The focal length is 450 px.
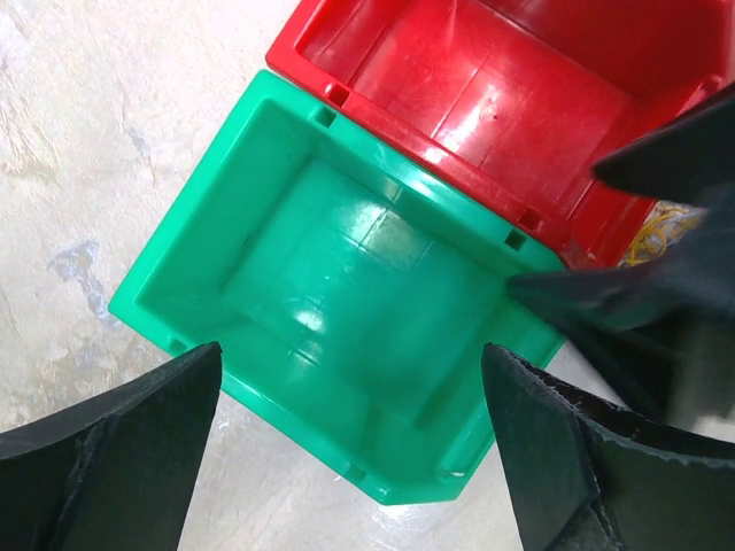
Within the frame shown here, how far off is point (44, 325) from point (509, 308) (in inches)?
10.86

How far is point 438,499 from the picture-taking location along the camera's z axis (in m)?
0.209

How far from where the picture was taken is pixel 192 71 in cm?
26.1

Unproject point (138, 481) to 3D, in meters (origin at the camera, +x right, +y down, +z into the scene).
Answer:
(-0.050, 0.043, 0.094)

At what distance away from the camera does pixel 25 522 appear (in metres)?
0.064

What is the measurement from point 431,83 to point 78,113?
21.1cm

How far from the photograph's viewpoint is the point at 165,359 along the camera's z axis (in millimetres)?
265

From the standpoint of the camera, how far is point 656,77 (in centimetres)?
21.8

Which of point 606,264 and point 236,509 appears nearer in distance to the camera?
point 606,264

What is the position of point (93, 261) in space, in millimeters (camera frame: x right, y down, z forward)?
(-169, -11, 267)

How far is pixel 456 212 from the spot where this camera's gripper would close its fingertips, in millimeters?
70

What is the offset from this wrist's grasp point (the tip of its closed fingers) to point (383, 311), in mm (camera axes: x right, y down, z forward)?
(13, -6, 105)

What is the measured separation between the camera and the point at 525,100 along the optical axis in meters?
0.246

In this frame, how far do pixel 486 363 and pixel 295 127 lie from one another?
0.435 feet

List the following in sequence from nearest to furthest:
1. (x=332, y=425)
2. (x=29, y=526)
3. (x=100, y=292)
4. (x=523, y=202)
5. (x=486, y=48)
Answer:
1. (x=29, y=526)
2. (x=523, y=202)
3. (x=332, y=425)
4. (x=486, y=48)
5. (x=100, y=292)

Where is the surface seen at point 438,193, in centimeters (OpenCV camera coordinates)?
(2.5, -3.4, 17.5)

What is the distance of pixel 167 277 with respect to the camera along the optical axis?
189mm

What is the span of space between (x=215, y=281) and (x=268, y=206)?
0.051 m

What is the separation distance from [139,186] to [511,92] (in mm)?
222

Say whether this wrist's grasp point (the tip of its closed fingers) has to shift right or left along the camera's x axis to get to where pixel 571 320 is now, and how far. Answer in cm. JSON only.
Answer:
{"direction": "right", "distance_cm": 7.8}

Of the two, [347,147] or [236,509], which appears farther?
[236,509]

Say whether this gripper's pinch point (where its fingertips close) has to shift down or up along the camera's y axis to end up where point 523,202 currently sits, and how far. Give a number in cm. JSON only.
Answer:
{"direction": "up", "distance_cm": 5.4}

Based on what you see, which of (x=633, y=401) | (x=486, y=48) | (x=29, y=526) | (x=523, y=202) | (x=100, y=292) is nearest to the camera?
(x=29, y=526)

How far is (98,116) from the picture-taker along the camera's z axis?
10.46 inches

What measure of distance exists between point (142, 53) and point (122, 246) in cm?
11.5

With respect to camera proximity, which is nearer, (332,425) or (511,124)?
(332,425)

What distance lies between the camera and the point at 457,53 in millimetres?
248
